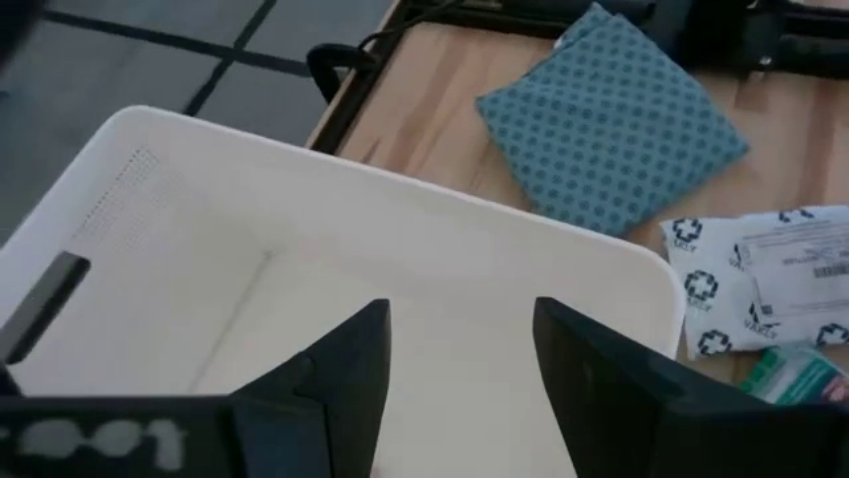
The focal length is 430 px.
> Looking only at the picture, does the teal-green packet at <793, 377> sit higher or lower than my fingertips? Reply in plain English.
In the picture, the teal-green packet at <793, 377> appears lower than the fingertips.
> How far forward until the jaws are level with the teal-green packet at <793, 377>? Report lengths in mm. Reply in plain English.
Looking down the gripper's axis, the fingertips are behind the teal-green packet at <793, 377> by 154 mm.
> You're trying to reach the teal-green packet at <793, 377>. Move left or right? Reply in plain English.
To grasp the teal-green packet at <793, 377>, the jaws have to slide right.
